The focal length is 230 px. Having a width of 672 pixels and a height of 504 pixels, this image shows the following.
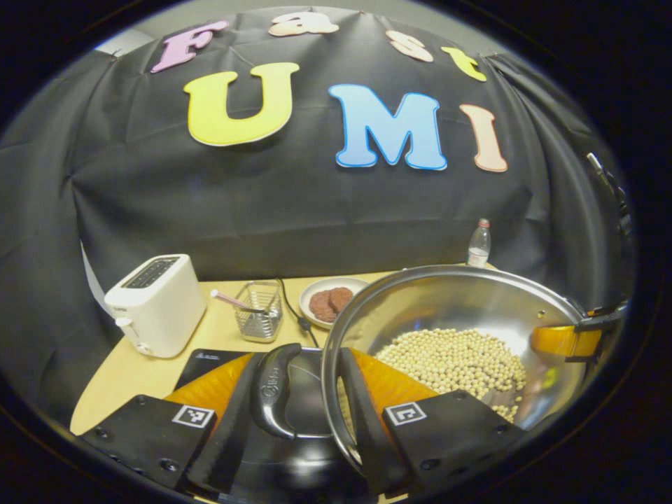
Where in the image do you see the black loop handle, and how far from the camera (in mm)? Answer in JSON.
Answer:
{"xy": [273, 392], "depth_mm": 95}

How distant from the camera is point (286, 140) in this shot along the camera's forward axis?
54.8 centimetres

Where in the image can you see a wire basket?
(259,318)

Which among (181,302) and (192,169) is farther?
(192,169)

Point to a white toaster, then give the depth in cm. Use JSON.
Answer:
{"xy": [156, 304], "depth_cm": 31.4}

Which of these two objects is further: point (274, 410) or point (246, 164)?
point (246, 164)

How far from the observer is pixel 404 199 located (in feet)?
2.20

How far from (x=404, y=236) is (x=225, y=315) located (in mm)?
607

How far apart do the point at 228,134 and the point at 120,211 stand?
1.621 feet

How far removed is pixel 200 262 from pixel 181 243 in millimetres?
99

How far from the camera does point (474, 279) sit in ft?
0.81

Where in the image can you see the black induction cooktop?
(296,462)

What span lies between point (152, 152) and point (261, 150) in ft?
1.21

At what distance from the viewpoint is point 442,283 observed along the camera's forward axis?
249mm

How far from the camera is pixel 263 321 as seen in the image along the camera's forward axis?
0.42 m

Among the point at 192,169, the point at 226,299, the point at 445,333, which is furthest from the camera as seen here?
the point at 192,169

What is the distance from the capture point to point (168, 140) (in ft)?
1.48

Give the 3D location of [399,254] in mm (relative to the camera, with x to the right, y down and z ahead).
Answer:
(217, 9, 741)

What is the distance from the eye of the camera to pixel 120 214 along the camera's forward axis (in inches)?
19.32

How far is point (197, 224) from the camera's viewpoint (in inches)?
23.03

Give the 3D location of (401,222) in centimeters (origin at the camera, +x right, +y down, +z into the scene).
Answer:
(21.4, -10.5, 69.7)

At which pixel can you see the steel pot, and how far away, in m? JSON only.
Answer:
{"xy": [464, 308], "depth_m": 0.248}
